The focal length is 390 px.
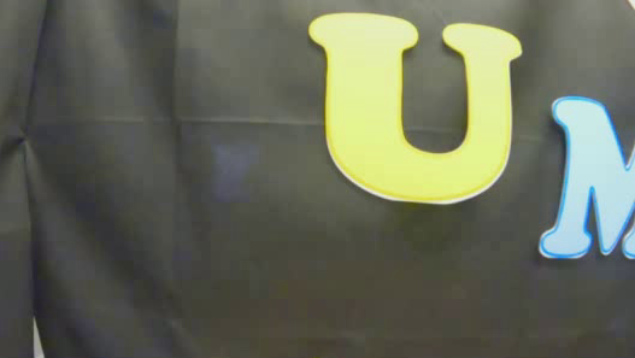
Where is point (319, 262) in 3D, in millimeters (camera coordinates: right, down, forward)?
(7, 152, 617)

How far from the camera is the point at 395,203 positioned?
60.3 cm

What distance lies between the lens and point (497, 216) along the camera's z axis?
599 millimetres

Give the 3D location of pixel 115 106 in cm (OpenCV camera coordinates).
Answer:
(-34.4, -15.1, 59.3)

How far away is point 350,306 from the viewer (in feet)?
2.038

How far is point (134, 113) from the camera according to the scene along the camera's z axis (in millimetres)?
600

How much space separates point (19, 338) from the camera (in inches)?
20.02

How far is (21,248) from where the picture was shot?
1.774ft

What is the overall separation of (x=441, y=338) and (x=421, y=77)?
1.641ft

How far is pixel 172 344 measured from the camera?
649mm

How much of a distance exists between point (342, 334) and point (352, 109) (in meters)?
0.428

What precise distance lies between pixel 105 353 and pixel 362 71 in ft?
2.560

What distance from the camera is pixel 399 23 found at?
582 mm

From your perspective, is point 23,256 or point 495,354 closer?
point 23,256

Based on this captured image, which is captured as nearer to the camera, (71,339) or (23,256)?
(23,256)

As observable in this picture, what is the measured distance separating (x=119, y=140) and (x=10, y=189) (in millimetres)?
241

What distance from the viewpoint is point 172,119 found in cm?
61.3

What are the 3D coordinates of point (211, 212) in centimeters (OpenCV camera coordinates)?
(-17.5, 6.4, 61.9)

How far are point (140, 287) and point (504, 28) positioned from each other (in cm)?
85.3

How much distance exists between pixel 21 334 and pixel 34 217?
0.271 metres
